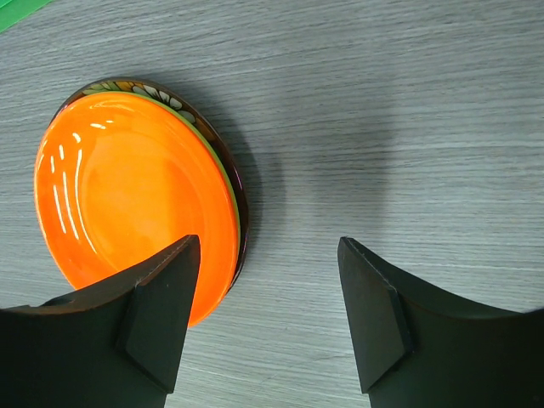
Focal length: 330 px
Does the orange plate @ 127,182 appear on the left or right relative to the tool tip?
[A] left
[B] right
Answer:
A
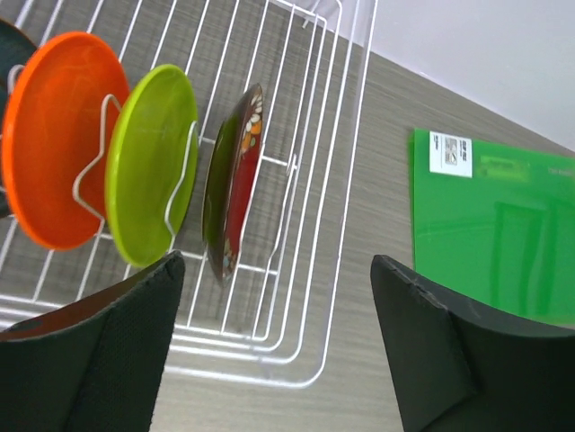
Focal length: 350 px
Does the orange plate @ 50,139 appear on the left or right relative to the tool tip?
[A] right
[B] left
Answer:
B
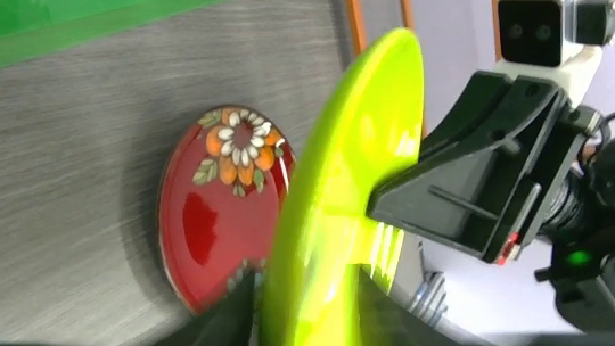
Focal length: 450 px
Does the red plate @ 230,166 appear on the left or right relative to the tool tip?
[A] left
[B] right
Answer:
A
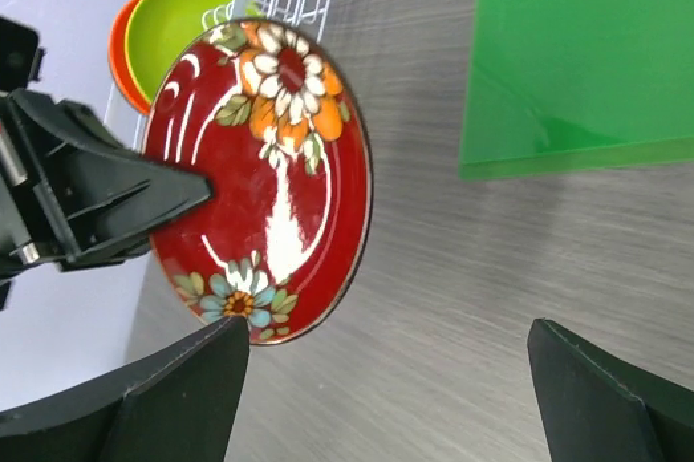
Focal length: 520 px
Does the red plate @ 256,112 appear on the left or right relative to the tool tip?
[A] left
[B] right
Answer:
A
